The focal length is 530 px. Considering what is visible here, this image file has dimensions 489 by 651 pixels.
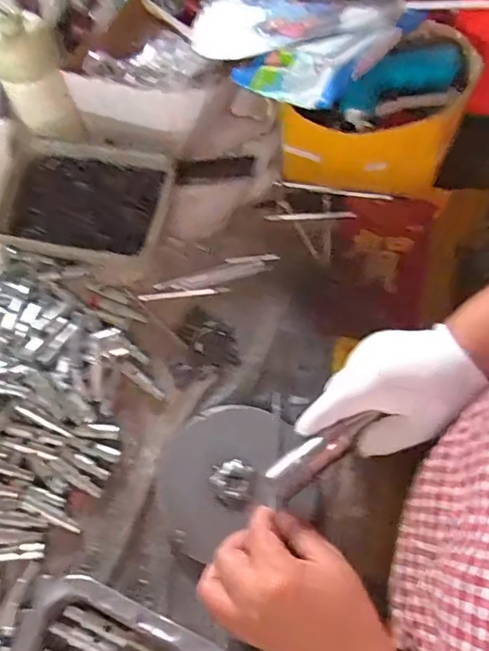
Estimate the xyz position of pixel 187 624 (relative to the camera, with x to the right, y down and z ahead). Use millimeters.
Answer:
(-42, 217, 379)

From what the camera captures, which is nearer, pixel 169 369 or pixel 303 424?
pixel 303 424

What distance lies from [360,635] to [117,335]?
0.304m

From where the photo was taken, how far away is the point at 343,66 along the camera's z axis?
0.457 m

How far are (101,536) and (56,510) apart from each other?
0.044m

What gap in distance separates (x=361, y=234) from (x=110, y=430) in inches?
12.06

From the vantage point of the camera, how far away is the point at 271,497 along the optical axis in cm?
41.9

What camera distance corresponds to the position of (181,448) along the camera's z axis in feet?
1.472

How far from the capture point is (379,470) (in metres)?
0.431

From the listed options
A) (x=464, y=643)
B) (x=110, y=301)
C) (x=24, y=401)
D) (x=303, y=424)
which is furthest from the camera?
(x=110, y=301)

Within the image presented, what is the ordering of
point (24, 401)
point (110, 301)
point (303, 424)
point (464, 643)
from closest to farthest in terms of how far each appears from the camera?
point (464, 643) → point (303, 424) → point (24, 401) → point (110, 301)

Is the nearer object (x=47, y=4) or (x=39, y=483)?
(x=39, y=483)

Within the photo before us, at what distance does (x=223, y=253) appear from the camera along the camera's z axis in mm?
539

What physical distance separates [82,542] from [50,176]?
36.7 centimetres

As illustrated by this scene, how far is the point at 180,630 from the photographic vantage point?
36.7 cm

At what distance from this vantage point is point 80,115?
1.903ft

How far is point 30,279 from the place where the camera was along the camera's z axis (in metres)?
0.526

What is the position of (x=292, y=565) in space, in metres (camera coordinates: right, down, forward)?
(0.030, 0.158, 0.347)

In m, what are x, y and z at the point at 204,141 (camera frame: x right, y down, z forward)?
(-0.049, -0.213, 0.617)

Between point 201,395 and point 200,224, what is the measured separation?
0.622ft

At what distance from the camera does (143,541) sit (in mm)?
418

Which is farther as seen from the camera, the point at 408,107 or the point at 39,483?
the point at 408,107

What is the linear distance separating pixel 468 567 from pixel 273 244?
34.7 cm
